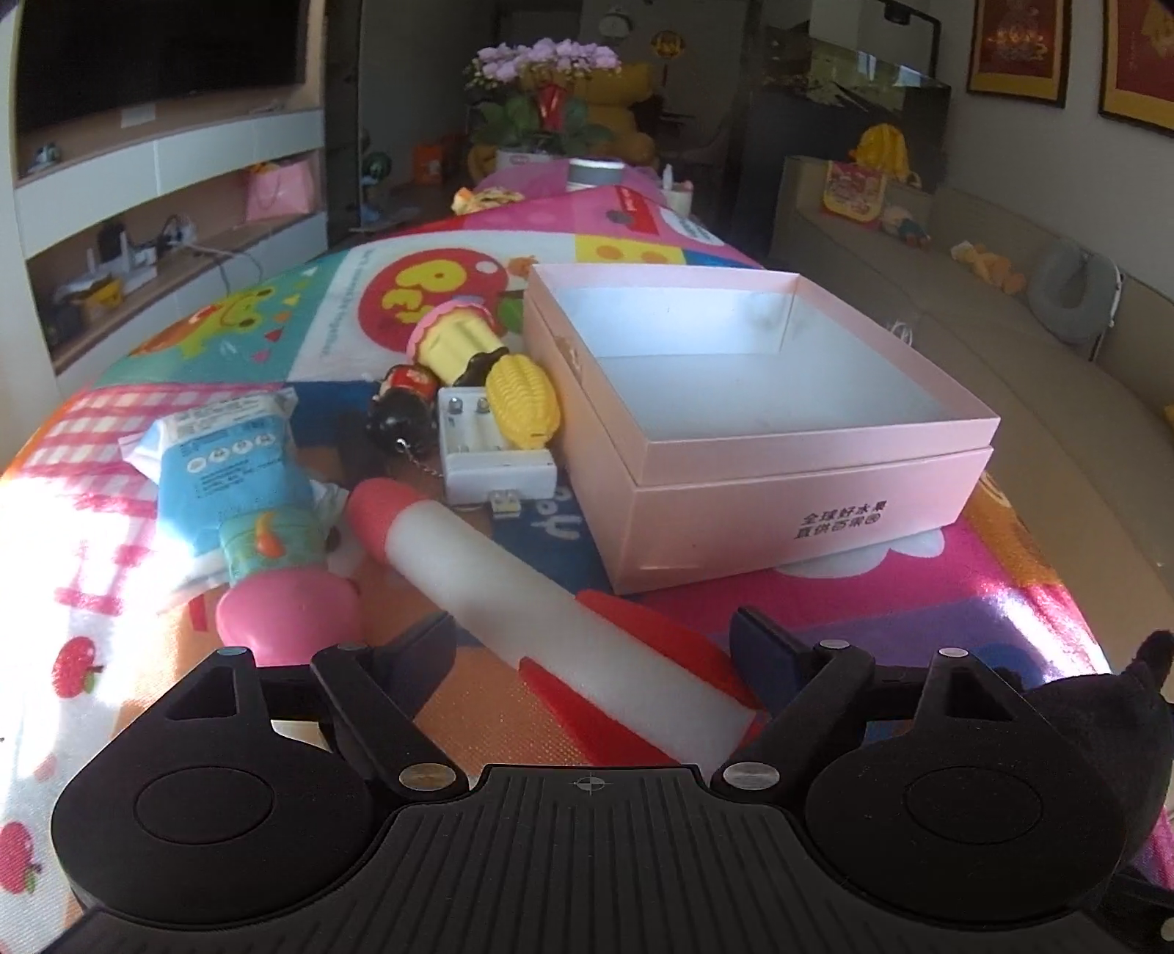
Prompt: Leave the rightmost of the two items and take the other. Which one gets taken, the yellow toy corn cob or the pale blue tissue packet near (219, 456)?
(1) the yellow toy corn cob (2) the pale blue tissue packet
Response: (2) the pale blue tissue packet

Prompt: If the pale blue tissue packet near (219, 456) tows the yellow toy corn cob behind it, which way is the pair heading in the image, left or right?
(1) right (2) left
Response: (2) left

